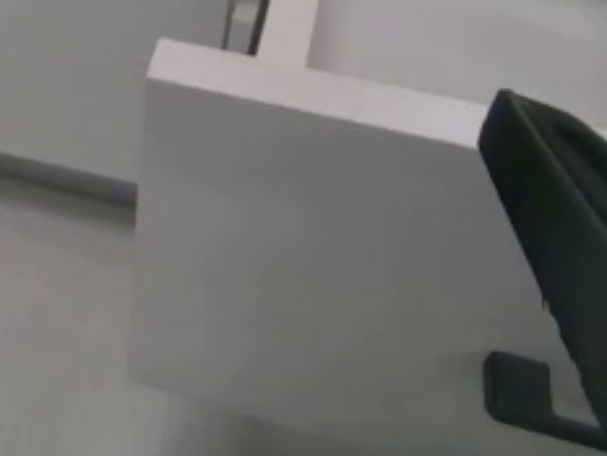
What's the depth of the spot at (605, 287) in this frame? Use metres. ~0.112 metres.
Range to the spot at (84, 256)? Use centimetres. ~84.3 centimetres.
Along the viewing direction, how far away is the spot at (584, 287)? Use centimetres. ~11.6 centimetres.
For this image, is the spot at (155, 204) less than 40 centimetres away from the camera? Yes.
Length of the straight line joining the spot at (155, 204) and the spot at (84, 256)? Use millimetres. ~578 millimetres.
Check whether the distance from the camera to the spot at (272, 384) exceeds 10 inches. Yes.
